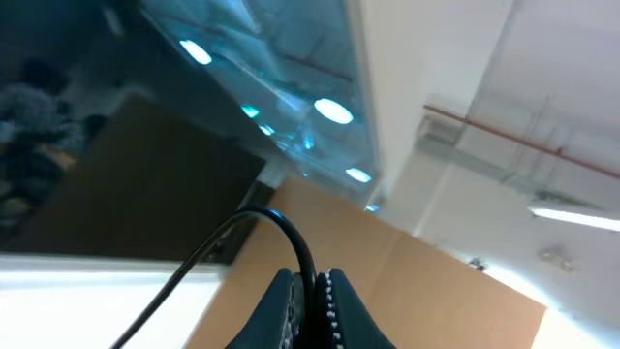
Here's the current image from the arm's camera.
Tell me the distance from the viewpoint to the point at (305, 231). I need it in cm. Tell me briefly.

In camera coordinates, the point at (305, 231) has a depth of 97.7 centimeters.

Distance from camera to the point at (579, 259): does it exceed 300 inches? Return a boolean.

false

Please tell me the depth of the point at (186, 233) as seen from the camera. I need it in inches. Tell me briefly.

The depth of the point at (186, 233) is 33.0 inches.

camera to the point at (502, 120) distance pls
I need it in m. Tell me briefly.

Relative to the camera, the point at (502, 120) sits at a depth of 2.892 meters.

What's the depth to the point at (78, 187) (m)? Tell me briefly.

The z-distance from the camera to the point at (78, 187) is 0.537 meters.

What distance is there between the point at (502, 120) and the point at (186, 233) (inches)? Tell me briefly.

The straight-line distance between the point at (502, 120) and the point at (186, 233) is 118.3 inches.

